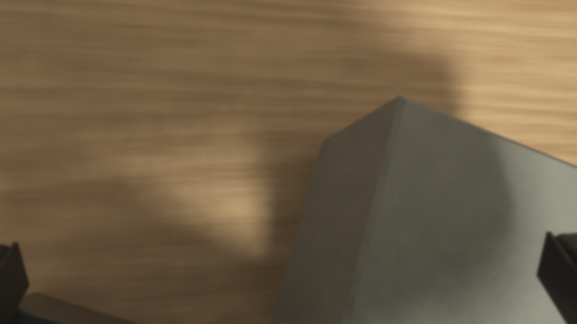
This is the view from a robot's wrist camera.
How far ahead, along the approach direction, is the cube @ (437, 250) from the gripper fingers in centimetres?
0.9 cm
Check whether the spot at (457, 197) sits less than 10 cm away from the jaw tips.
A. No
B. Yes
B.
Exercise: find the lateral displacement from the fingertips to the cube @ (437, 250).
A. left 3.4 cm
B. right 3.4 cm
B.
